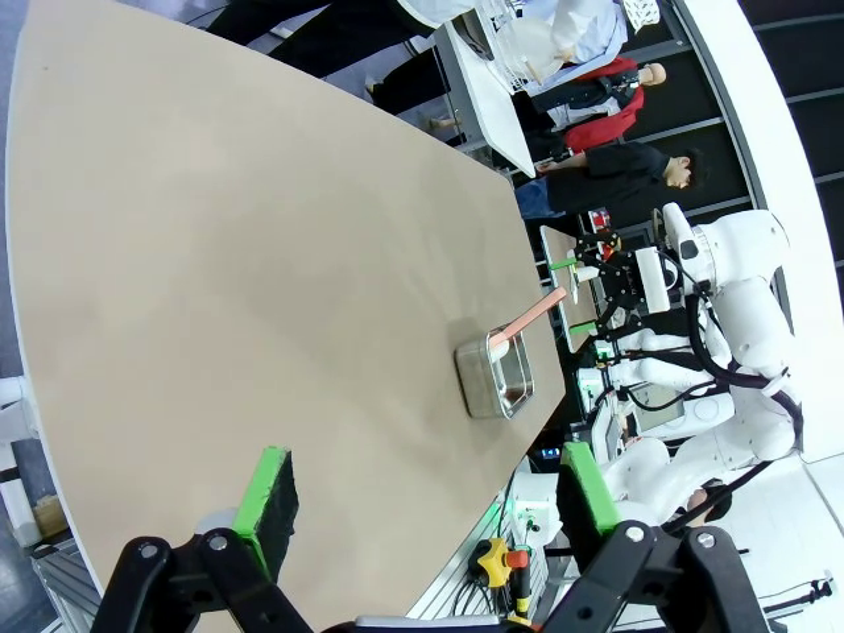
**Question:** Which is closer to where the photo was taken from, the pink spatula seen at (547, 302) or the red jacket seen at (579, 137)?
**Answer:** pink spatula

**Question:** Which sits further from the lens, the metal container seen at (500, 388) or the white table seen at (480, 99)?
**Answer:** white table

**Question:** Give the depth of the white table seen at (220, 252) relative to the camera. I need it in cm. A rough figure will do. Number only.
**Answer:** 34

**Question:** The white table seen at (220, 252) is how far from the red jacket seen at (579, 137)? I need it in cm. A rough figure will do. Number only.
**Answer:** 296

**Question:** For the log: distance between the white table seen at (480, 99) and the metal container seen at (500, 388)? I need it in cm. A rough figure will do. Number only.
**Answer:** 97

